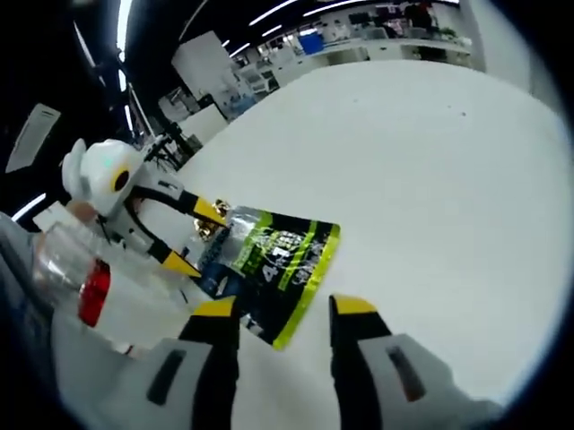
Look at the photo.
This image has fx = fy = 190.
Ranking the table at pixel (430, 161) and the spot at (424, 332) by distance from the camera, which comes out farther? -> the table at pixel (430, 161)
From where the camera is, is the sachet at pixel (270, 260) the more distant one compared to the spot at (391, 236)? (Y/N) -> Y
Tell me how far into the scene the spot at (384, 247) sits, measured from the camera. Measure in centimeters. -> 13.5 cm
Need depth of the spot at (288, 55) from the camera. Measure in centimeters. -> 212.3 cm
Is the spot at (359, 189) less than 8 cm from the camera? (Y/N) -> N
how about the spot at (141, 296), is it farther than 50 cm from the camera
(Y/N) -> N
